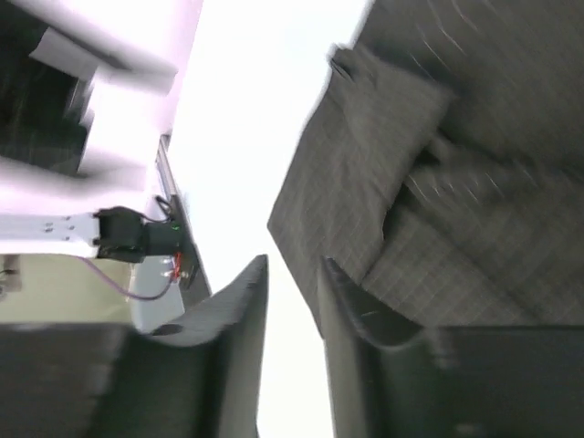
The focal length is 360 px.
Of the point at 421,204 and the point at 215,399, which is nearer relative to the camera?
the point at 215,399

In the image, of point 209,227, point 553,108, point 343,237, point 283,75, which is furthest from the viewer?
point 209,227

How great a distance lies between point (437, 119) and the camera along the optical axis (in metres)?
0.215

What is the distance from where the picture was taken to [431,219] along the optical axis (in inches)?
9.03

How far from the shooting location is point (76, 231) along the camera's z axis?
555 millimetres

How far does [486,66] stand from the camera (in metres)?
0.202

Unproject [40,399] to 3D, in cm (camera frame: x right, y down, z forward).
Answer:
(-2.2, 1.6, 3.1)

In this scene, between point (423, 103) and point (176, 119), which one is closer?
point (423, 103)

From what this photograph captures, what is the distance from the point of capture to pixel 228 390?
2.51 inches

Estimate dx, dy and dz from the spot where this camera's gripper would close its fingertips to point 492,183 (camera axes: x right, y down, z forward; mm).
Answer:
(110, -36, 48)

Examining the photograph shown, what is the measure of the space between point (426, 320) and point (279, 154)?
0.247 metres

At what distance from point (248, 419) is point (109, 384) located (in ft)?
0.218

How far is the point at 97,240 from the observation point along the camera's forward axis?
56.8 centimetres

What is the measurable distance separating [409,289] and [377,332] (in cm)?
18.0

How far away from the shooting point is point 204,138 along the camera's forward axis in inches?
24.07

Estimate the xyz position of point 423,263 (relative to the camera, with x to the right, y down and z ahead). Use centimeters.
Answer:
(8.3, 3.0, 23.2)

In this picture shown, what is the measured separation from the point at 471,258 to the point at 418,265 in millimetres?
36

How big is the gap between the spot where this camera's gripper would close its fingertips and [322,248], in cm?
17.1

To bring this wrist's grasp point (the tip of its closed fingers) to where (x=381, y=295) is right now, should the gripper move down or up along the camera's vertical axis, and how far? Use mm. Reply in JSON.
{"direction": "down", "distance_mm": 39}

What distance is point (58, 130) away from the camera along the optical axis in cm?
26.0

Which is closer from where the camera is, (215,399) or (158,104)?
(215,399)

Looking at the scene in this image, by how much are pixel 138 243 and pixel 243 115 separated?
0.961 feet

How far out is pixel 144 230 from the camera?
633 mm

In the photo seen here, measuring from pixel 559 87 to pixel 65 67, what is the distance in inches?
12.54

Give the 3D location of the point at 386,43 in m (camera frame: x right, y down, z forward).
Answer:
(0.071, -0.136, 0.278)

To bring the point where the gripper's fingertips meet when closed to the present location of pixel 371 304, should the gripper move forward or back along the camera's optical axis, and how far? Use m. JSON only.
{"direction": "back", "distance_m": 0.056}

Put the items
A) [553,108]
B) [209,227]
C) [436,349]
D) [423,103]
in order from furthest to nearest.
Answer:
[209,227] > [423,103] > [553,108] > [436,349]
